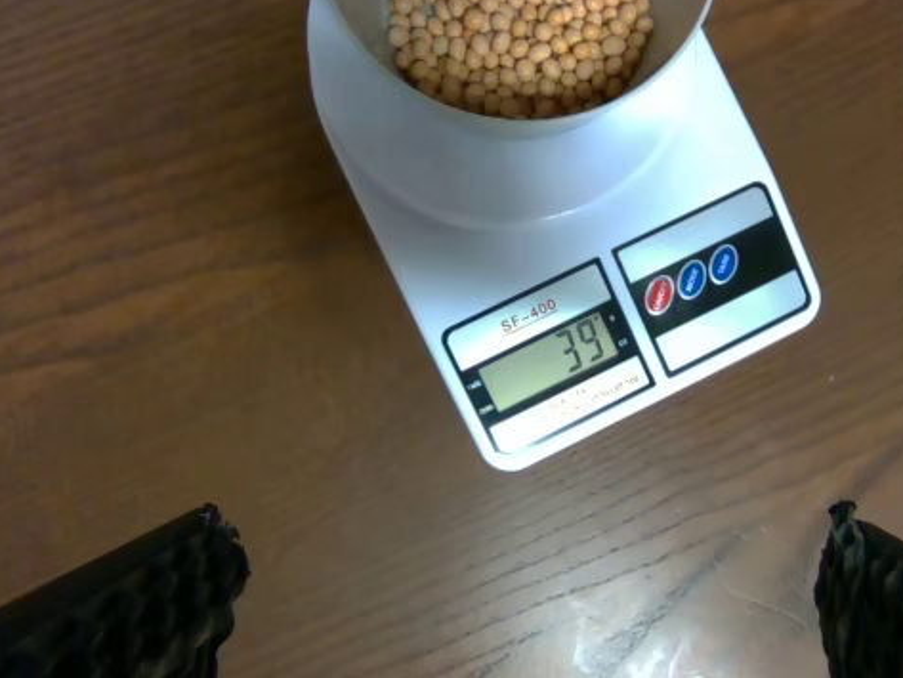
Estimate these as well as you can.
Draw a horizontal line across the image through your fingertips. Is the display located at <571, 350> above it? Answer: Yes.
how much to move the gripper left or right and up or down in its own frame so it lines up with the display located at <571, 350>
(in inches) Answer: Right: 0.6 inches and down: 1.5 inches.
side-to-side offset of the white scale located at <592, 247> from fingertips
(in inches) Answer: Right: 0.9 inches.
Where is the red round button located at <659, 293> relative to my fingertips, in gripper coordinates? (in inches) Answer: Right: 1.9 inches, down: 0.8 inches and forward: 6.1 inches.
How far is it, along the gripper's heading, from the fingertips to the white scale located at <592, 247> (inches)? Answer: 6.3 inches.
